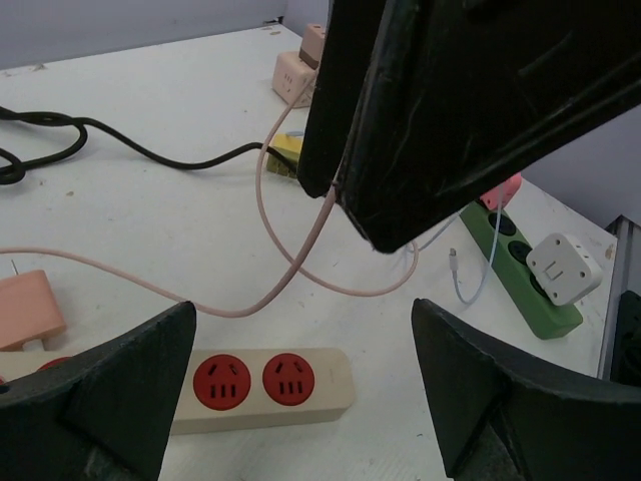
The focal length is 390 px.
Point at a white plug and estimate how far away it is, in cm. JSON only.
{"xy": [562, 265], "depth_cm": 38.7}
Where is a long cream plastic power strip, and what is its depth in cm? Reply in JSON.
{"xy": [241, 388], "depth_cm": 25.1}
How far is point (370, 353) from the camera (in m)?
0.335
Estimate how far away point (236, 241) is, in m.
0.372
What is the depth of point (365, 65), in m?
0.141
